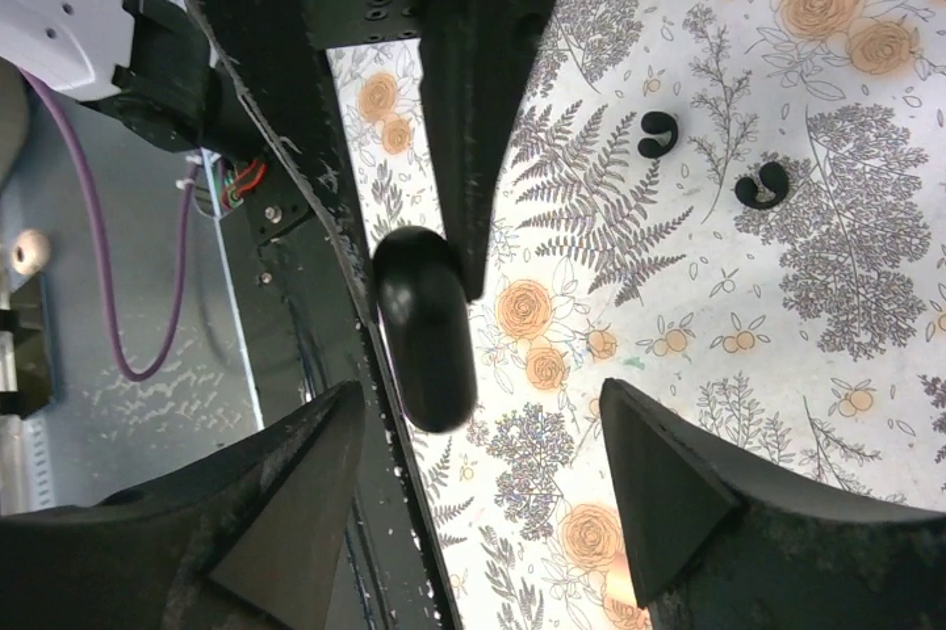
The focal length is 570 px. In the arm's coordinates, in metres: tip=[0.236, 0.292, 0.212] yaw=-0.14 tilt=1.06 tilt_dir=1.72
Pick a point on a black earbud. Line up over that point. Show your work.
Black earbud: pixel (771, 173)
Going straight down, the gripper lands at: (649, 388)
Offset right in the image ≈ 0.072 m
Offset up in the image ≈ 0.113 m
Image right, in the arm's axes = (cos(yaw), sin(yaw)) = (cos(-0.14), sin(-0.14)) = (0.990, -0.140)
Image up, in the arm's axes = (-sin(yaw), cos(yaw)) = (0.140, 0.990)
Move = offset right × image right + offset up × image up = 0.072 × (0.990, -0.140) + 0.113 × (0.140, 0.990) = (0.087, 0.102) m
Target = tip + move = (0.236, 0.292) + (0.087, 0.102) = (0.323, 0.394) m
Length of the move = √(0.087² + 0.102²) = 0.134 m
Lined up to begin with (within 0.02 m)? 0.134 ≥ 0.02, so no
